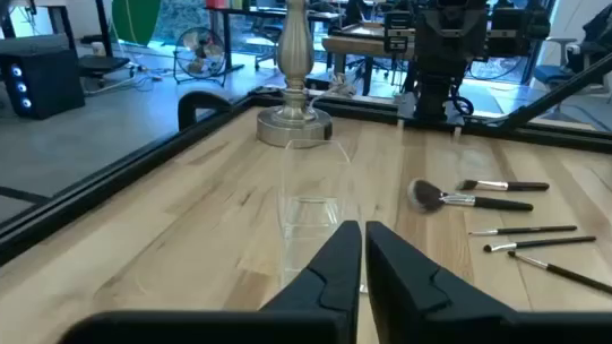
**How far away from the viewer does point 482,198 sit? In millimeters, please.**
~453 millimeters

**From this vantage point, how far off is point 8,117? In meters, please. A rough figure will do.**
~3.14 meters

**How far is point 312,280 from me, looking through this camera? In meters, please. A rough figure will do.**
~0.07 meters

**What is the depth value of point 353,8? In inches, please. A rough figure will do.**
~125 inches

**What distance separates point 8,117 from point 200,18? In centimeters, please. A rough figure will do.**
~215 centimeters

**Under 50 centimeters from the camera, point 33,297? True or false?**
true

